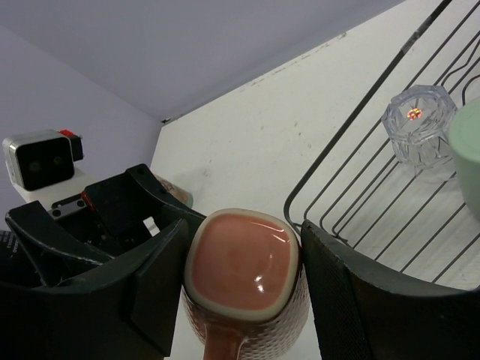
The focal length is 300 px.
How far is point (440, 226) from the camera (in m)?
0.34
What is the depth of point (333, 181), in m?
0.46
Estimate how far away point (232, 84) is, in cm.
80.0
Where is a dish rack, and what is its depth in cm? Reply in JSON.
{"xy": [407, 219], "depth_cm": 36.6}
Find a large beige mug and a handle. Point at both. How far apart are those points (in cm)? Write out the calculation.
Large beige mug: pixel (245, 292), depth ≈ 11.6 cm
Handle: pixel (223, 341), depth ≈ 11.0 cm
Difference across the image ≈ 1.8 cm
Depth difference = 11.6 - 11.0 = 0.6 cm
Total distance = √(difference across the image² + depth difference²) = √(1.8² + 0.6²) = 1.9 cm
